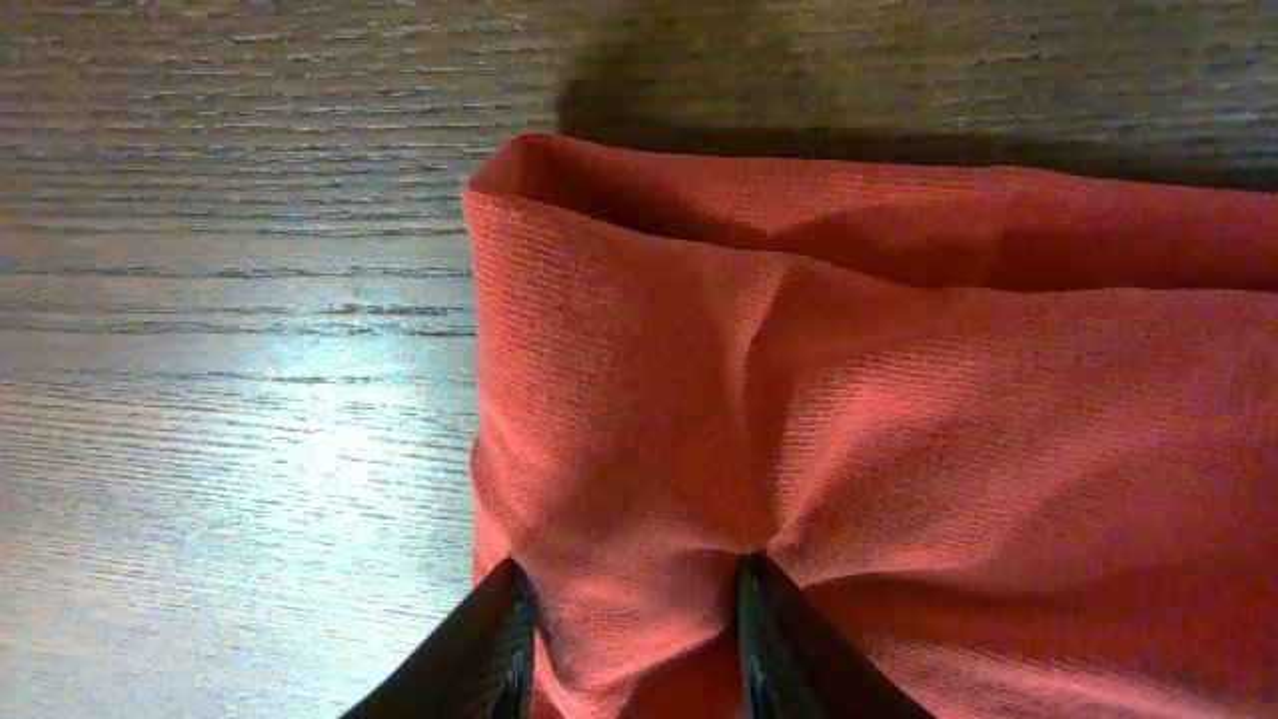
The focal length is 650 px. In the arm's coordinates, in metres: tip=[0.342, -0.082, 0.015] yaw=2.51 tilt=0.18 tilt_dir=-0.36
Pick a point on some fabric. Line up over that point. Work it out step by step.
Fabric: at (907, 376)
Spot straight below the gripper: (634, 590)
Offset right in the image ≈ 0.033 m
Offset up in the image ≈ 0.034 m
Image right, in the arm's axes = (cos(yaw), sin(yaw)) = (cos(2.51), sin(2.51)) = (-0.807, 0.590)
Image up, in the arm's axes = (-sin(yaw), cos(yaw)) = (-0.590, -0.807)
Move = offset right × image right + offset up × image up = 0.033 × (-0.807, 0.590) + 0.034 × (-0.590, -0.807) = (-0.047, -0.008) m
Goal = tip + move = (0.342, -0.082) + (-0.047, -0.008) = (0.295, -0.090) m
Distance to move = √((-0.047)² + (-0.008)²) = 0.048 m
Lined up before moving (within 0.02 m)? 0.048 ≥ 0.02, so no
